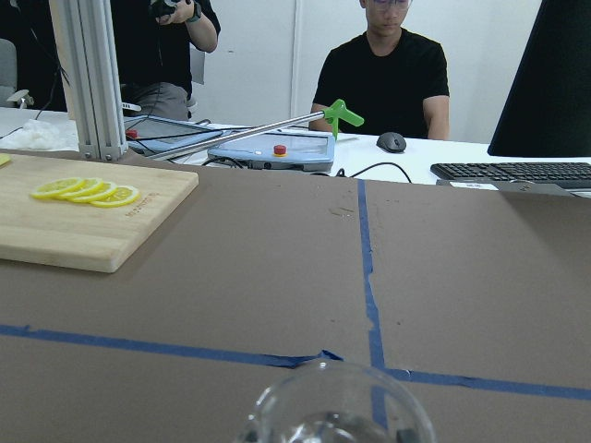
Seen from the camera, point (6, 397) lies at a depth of 26.7 cm.
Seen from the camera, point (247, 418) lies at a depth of 26.4 cm.
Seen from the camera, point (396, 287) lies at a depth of 40.3 cm.
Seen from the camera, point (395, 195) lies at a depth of 61.2 cm.
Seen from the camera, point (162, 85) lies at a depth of 150.8 cm.
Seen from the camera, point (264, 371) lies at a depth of 30.0 cm.
